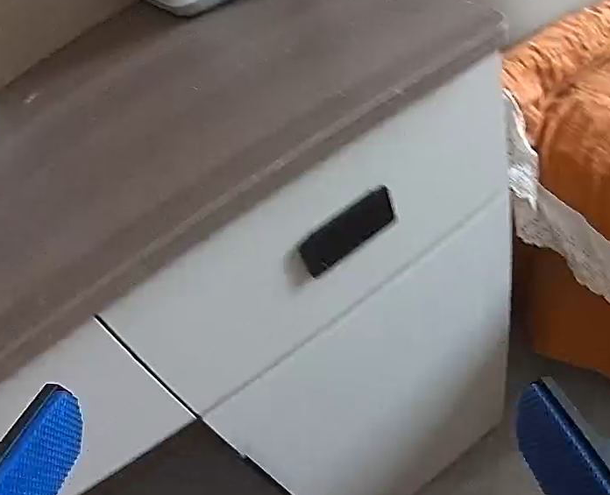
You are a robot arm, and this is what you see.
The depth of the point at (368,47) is 13.5 inches.
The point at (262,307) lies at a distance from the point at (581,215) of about 17.4 inches.
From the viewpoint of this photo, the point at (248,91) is 13.6 inches away.
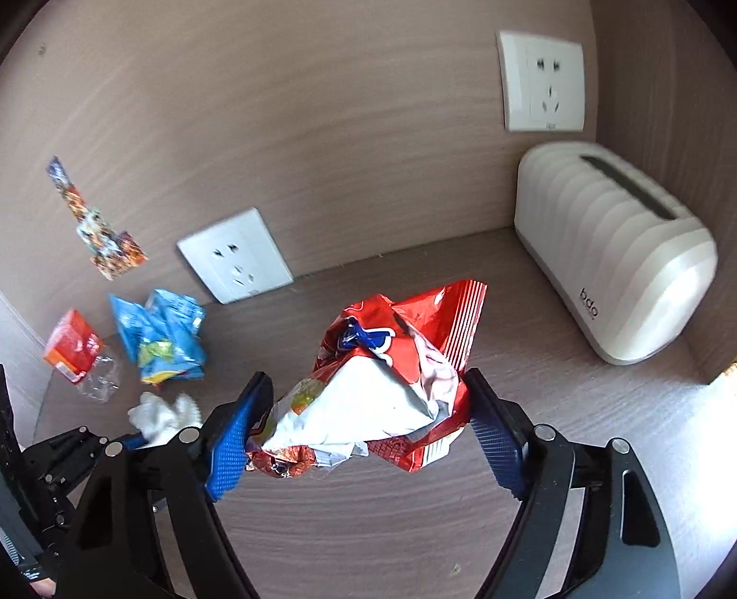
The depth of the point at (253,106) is 6.3 inches.
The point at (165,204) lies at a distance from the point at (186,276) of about 3.3 inches.
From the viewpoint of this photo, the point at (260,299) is 10.7 inches away.
